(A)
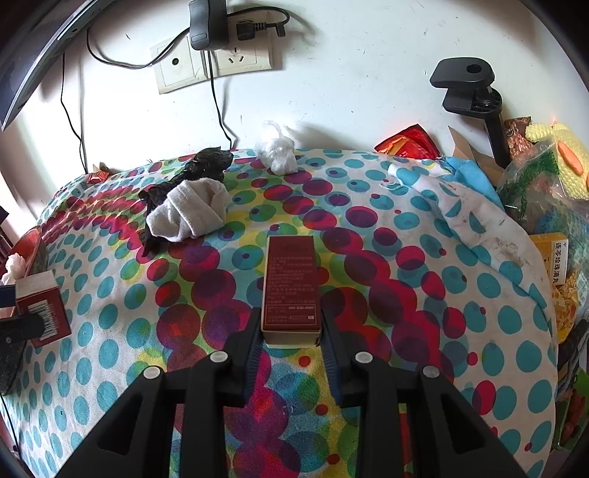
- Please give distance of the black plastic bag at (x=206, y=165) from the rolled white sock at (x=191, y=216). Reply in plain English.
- About 7 cm apart.
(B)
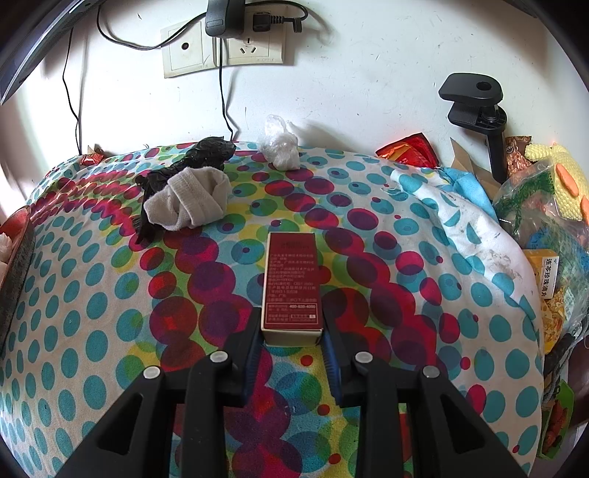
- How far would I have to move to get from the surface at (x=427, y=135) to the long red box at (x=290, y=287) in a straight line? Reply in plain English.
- Looks like 29 cm.
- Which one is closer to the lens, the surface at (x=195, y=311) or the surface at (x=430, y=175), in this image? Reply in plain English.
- I'd say the surface at (x=195, y=311).
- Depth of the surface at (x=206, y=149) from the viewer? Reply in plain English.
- It's about 19 cm away.
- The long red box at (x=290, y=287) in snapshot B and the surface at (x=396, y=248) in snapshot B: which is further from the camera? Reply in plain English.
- My answer is the surface at (x=396, y=248) in snapshot B.
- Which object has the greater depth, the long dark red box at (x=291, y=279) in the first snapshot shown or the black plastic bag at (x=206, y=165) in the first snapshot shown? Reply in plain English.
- The more distant is the black plastic bag.
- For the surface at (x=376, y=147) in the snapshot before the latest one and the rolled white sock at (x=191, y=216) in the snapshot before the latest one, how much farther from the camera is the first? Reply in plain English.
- 11 cm, approximately.
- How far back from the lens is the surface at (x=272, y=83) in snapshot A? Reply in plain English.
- Roughly 22 cm from the viewpoint.
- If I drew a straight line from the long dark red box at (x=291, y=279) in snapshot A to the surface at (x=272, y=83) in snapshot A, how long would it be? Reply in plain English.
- Roughly 25 cm in a straight line.
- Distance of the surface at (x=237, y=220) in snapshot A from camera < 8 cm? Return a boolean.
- false
